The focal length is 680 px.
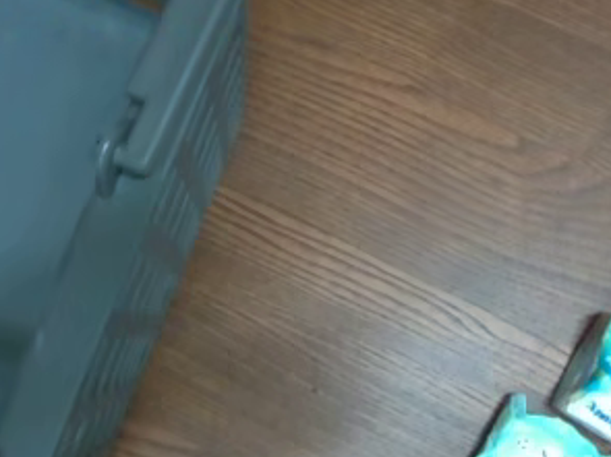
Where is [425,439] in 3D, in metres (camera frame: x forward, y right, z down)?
(0.430, 0.079, 0.140)

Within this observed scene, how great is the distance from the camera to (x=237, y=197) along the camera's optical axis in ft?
1.508

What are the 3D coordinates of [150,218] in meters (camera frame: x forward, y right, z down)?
(0.194, -0.043, -0.003)

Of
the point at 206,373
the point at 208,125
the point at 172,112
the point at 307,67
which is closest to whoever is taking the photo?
the point at 172,112

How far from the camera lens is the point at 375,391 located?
436 mm

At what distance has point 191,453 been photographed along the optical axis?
431 millimetres

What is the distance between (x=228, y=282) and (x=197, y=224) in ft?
0.163

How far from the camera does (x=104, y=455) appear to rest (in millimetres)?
413

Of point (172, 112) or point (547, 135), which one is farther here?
point (547, 135)

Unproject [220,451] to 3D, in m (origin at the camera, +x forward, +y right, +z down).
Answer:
(0.431, -0.054, 0.145)

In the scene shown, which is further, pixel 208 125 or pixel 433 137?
pixel 433 137

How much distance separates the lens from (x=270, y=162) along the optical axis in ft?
1.521

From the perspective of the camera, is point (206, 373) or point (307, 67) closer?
point (206, 373)

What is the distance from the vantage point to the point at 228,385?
1.438 ft

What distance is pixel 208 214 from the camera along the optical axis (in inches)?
17.99

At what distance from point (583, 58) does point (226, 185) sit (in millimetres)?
267

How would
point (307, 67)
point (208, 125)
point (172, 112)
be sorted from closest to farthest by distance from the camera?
1. point (172, 112)
2. point (208, 125)
3. point (307, 67)

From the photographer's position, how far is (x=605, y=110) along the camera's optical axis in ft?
1.535

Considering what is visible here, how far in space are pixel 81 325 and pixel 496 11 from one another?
395mm

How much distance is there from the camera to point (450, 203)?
1.501 feet

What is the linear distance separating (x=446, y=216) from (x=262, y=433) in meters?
0.190

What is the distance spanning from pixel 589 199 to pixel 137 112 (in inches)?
14.13

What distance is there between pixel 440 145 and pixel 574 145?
0.315 feet
